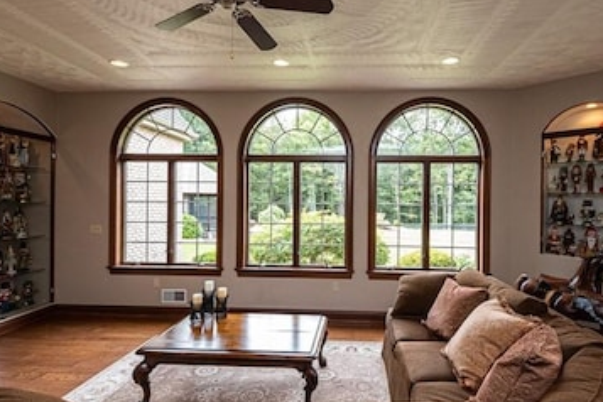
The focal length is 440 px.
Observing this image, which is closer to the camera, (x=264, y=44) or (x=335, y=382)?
(x=264, y=44)

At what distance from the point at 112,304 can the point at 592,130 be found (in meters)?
5.86

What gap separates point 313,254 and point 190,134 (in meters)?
2.16

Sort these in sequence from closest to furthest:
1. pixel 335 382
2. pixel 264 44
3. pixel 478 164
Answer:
pixel 264 44, pixel 335 382, pixel 478 164

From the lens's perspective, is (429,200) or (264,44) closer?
(264,44)

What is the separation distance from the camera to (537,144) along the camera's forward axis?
189 inches

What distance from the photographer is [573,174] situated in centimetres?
458

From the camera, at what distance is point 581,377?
4.66 ft

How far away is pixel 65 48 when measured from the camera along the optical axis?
12.9 feet

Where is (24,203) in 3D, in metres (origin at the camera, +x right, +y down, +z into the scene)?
(-3.36, 0.03, 5.66)

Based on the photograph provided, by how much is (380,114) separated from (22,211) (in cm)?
457

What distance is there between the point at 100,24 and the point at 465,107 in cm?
384

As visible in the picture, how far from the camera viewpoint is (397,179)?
5309 mm

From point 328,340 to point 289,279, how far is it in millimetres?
1064

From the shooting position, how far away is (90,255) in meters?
5.72

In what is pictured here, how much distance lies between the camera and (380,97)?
17.1 ft

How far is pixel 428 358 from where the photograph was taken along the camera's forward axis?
265cm

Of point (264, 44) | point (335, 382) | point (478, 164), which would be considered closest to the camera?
point (264, 44)

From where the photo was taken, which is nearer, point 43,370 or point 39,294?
point 43,370

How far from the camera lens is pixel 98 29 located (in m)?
3.48

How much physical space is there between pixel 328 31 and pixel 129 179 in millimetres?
3531

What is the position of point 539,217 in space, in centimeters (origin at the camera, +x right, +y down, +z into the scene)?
(270, 18, 480)

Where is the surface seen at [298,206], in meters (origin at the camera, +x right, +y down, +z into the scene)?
(-0.01, 0.07, 5.49)
